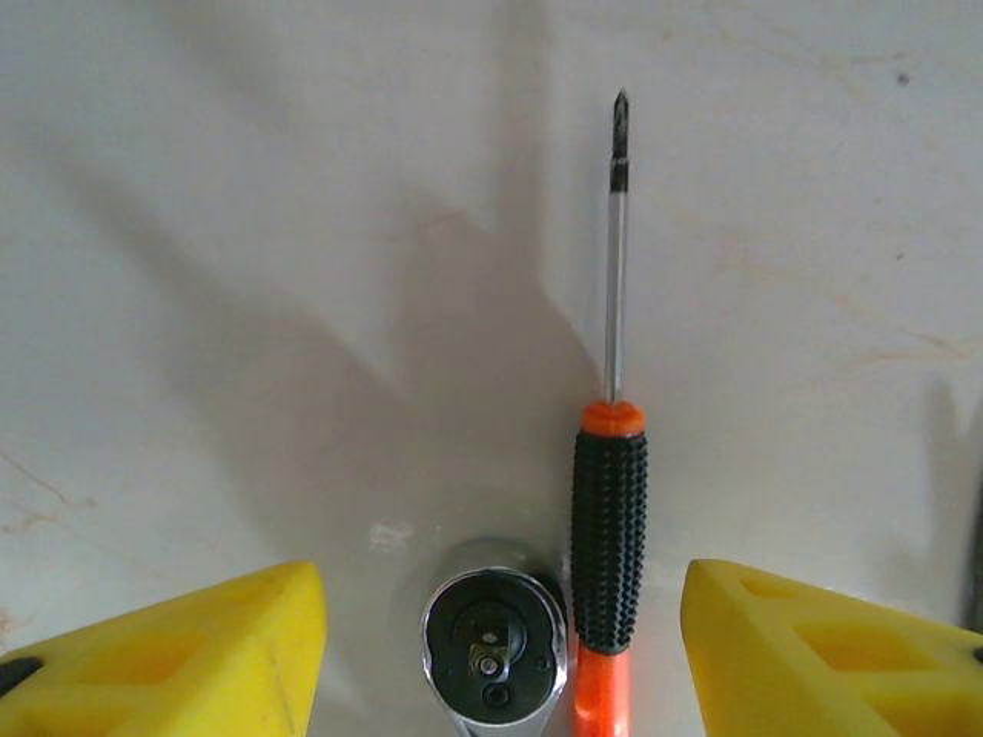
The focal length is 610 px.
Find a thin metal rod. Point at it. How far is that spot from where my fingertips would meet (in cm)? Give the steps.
Where the fingertips would meet: pixel (502, 592), depth ≈ 9.4 cm
Thin metal rod: pixel (619, 142), depth ≈ 9.6 cm
Ahead = object depth - fingertip depth = 9.6 - 9.4 = 0.2 cm
Right of the fingertips ≈ 1.9 cm
Down from the fingertips ≈ -7.1 cm
Distance = √(ahead² + right² + down²) = √(0.2² + 1.9² + (-7.1)²) = 7.4 cm
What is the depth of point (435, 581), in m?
0.121
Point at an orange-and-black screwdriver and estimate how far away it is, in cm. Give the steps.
Pixel: (608, 459)
Opposite edges: (582, 413), (642, 413)
Apparent size = 642 - 582 = 60 px
Real size ≈ 1.0 cm
Distance = focal length × real size / apparent size = 610 × 1.0 / 60 = 10.2 cm
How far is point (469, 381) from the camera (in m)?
0.110
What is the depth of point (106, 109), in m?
0.103
